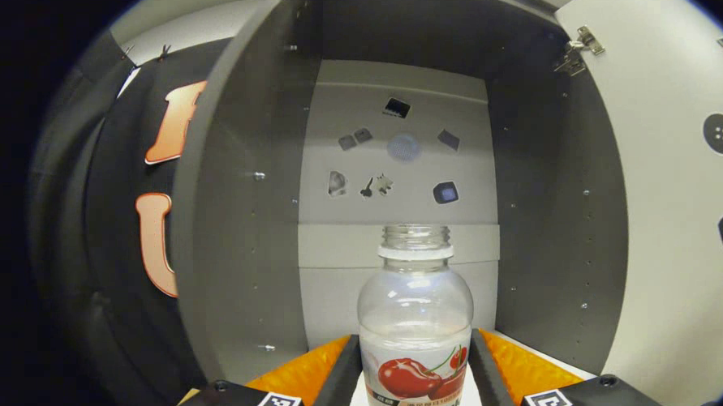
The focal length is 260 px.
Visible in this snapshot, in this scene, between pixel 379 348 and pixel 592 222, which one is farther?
pixel 592 222

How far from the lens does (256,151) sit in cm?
20.7

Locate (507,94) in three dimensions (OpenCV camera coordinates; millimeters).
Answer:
(264, -246, 407)

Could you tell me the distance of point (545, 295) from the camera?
0.28 meters

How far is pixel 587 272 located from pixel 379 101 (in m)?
0.47

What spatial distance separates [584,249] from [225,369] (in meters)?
0.37

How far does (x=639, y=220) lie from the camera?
0.14 metres

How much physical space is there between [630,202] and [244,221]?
0.36 m

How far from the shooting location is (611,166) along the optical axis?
18.7 cm

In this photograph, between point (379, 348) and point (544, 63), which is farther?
point (544, 63)

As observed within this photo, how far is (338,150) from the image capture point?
453 mm

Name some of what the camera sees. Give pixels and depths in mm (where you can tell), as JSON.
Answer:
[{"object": "clear capless bottle", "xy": [415, 345]}, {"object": "back panel", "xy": [398, 166], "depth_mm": 453}]

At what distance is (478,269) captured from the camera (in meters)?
0.42

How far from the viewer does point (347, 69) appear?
1.557 ft

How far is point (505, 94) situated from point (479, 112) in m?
0.08

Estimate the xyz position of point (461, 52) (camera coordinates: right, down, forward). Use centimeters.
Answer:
(16.5, -32.8, 39.0)

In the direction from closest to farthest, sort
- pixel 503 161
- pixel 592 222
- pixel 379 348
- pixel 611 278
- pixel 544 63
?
1. pixel 379 348
2. pixel 611 278
3. pixel 592 222
4. pixel 544 63
5. pixel 503 161

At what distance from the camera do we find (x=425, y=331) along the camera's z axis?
0.10 metres
